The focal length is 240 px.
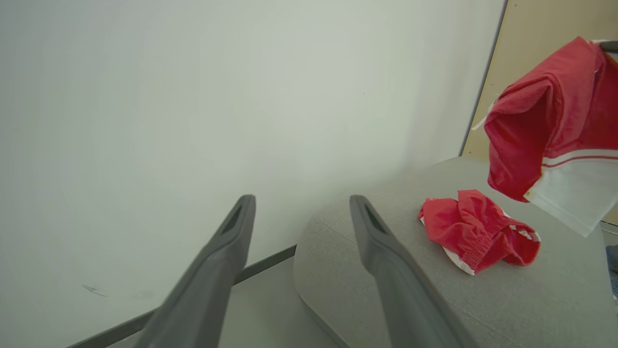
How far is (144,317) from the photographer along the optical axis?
0.60m

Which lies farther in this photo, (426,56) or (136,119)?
(426,56)

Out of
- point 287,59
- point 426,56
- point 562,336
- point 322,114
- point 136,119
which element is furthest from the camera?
point 426,56

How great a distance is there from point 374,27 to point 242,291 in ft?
3.32

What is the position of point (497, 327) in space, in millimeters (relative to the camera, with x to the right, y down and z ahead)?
(275, 224, 324)

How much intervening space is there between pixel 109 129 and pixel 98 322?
1.583 ft

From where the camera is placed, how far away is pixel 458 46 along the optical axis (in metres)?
1.29

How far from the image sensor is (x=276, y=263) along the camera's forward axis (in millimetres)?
911

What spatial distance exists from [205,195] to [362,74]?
0.67 m

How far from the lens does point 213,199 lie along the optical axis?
2.169 ft

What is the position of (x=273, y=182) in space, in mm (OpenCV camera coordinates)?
(-117, 29, 782)

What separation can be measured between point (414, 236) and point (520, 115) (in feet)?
0.89

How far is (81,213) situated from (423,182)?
893mm

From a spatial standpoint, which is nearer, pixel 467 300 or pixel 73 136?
pixel 467 300

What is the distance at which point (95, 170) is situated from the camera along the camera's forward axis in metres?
0.47

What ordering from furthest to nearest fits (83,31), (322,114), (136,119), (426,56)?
(426,56) > (322,114) > (136,119) > (83,31)

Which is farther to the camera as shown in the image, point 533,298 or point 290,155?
point 290,155

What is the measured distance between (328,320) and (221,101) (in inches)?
23.53

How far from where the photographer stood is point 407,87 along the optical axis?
3.558 ft

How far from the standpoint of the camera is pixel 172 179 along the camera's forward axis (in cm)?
57.5

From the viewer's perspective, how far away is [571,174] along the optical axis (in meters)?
0.30

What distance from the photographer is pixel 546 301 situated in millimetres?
338

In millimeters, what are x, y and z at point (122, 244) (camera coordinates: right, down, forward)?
(-441, 167, 540)
